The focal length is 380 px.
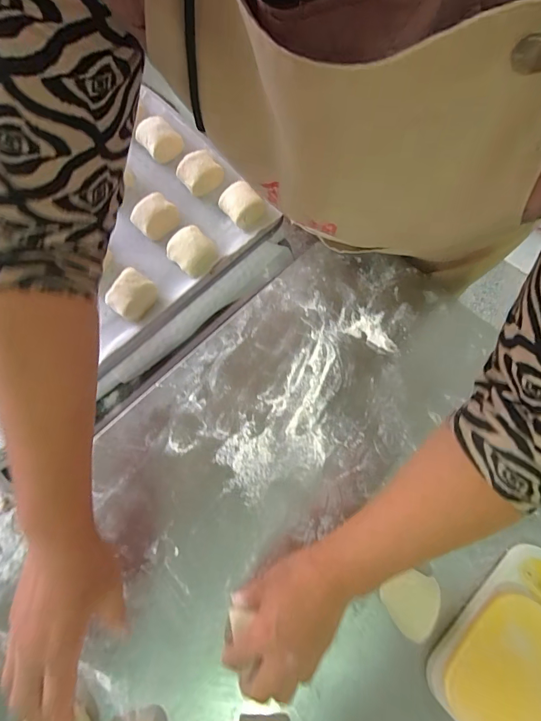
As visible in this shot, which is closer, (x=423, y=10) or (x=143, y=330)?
(x=423, y=10)

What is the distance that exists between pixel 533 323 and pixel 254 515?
346mm

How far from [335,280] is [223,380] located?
8.68 inches

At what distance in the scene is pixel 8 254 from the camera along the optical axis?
0.257 meters

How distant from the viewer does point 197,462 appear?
1.500ft

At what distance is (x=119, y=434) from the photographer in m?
0.461

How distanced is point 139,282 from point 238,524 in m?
0.355

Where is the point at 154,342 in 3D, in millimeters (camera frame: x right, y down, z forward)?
(-177, -28, 573)

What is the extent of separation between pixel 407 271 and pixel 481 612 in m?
0.430

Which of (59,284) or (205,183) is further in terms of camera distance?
(205,183)

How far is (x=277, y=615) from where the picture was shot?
1.101 ft

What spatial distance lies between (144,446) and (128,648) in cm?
20.8

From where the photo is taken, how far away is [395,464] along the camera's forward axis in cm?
46.9

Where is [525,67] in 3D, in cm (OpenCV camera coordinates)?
(10.0, -11.5, 14.7)

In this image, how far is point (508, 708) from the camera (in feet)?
1.200

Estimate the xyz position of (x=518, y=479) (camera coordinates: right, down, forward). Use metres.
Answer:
(0.169, 0.081, 0.256)

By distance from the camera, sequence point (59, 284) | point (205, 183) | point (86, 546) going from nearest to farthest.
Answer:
point (59, 284)
point (86, 546)
point (205, 183)

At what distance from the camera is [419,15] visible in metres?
0.145

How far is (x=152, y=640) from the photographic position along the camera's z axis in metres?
0.397

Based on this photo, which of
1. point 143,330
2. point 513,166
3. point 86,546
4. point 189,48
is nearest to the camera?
point 513,166

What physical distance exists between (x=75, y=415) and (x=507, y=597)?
1.559 feet

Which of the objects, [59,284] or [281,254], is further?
[281,254]

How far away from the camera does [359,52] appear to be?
155mm
